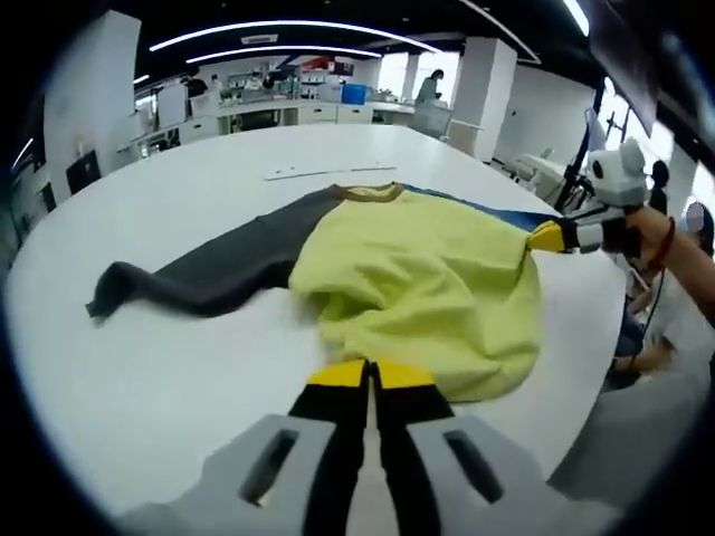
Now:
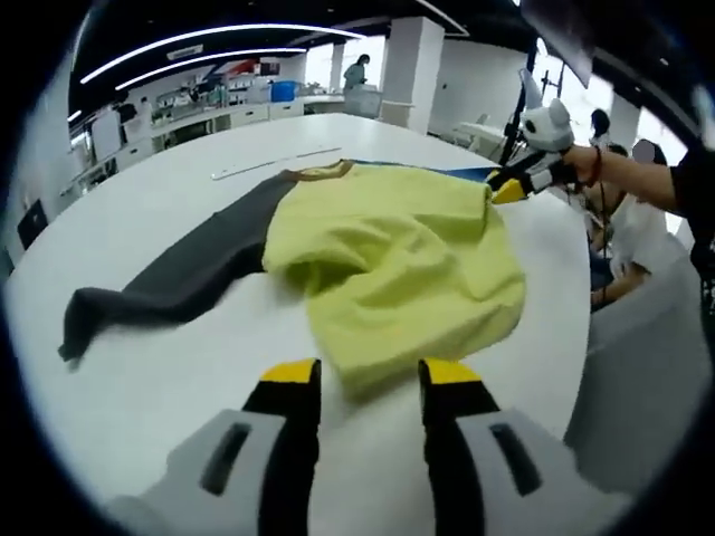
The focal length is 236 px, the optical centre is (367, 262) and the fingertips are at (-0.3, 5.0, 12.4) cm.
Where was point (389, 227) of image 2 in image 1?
[414, 268]
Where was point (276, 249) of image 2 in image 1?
[304, 270]
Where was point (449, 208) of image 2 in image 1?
[485, 254]
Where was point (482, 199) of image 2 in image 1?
[521, 249]
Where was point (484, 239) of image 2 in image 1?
[513, 293]
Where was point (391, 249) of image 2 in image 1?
[412, 289]
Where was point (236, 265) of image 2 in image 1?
[264, 277]
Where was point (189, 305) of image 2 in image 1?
[214, 304]
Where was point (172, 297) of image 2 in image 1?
[200, 293]
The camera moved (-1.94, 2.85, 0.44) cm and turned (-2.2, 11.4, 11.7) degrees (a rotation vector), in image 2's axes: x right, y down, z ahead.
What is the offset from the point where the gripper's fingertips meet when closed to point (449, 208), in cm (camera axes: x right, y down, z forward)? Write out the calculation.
Match in image 1: (485, 254)
Lens distortion: too large to triangulate
Depth by eye ≈ 26.4 cm
Right of the camera ≈ 9.8 cm
Down from the camera ≈ -6.5 cm
From the fingertips = (right, down, depth) - fingertips = (9.8, -6.5, 26.4) - (-0.3, 5.0, 12.4) = (10.1, -11.5, 14.0) cm
Would the fingertips close on that exact spot? no
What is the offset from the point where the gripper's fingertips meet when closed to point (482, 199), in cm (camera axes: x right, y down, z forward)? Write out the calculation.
Match in image 1: (521, 249)
Lens distortion: too large to triangulate
Depth by eye ≈ 26.2 cm
Right of the camera ≈ 14.3 cm
Down from the camera ≈ -7.9 cm
From the fingertips = (right, down, depth) - fingertips = (14.3, -7.9, 26.2) - (-0.3, 5.0, 12.4) = (14.6, -12.9, 13.8) cm
Would the fingertips close on that exact spot? no
